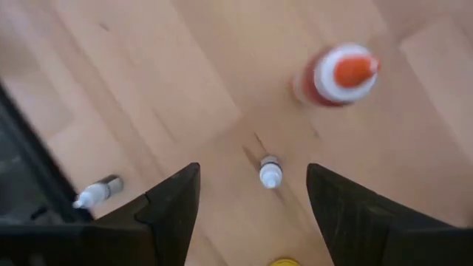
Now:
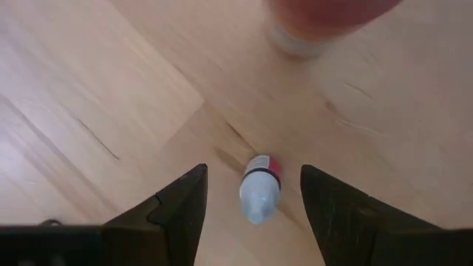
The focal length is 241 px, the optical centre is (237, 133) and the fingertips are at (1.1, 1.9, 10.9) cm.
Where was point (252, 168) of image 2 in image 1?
[267, 161]
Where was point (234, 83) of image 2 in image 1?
[263, 109]
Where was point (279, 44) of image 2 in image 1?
[295, 93]
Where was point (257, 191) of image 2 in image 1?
[270, 176]
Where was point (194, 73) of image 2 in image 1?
[239, 98]
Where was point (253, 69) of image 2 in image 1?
[275, 104]
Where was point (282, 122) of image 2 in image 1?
[287, 138]
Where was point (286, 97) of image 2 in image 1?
[291, 125]
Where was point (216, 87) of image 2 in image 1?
[251, 109]
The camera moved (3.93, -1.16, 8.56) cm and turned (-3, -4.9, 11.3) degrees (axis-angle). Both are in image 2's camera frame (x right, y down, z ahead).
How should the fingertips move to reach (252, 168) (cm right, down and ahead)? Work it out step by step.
Same point in image 1: (267, 161)
Lens distortion: small
With the camera's turn undone = (267, 161) rotated by (3, 4.9, -11.3) degrees = (292, 140)
Parallax in x = 292 - 252 = 40 px
Pixels from centre = 292 - 237 = 55 px
Depth = (focal length * move right - pixels from centre * move ahead) / parallax = (241 * 3.93 - 55 * 8.56) / 40 = (947.13 - 470.8) / 40 = 476.33 / 40 = 11.9 cm
Right of the camera = (x - centre x) * depth / focal length = (252 - 237) * 11.9 / 241 = 0.7 cm
Down from the camera = (y - centre y) * depth / focal length = (168 - 133) * 11.9 / 241 = 1.7 cm
From the fingertips = (right, down, depth) - fingertips = (0.7, 1.7, 11.9) - (1.1, 1.9, 10.9) = (-0.4, -0.2, 1.0) cm
Between the fingers? maybe
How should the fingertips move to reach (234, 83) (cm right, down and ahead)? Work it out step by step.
Same point in image 1: (263, 109)
Lens distortion: small
With the camera's turn undone = (263, 109) rotated by (3, 4.9, -11.3) degrees = (278, 89)
Parallax in x = 278 - 234 = 44 px
Pixels from centre = 278 - 237 = 41 px
Depth = (focal length * move right - pixels from centre * move ahead) / parallax = (241 * 3.93 - 41 * 8.56) / 44 = (947.13 - 350.96) / 44 = 596.17 / 44 = 13.5 cm
Right of the camera = (x - centre x) * depth / focal length = (234 - 237) * 13.5 / 241 = -0.2 cm
Down from the camera = (y - centre y) * depth / focal length = (83 - 133) * 13.5 / 241 = -2.8 cm
From the fingertips = (right, down, depth) - fingertips = (-0.2, -2.8, 13.5) - (1.1, 1.9, 10.9) = (-1.3, -4.7, 2.6) cm
Between the fingers? no
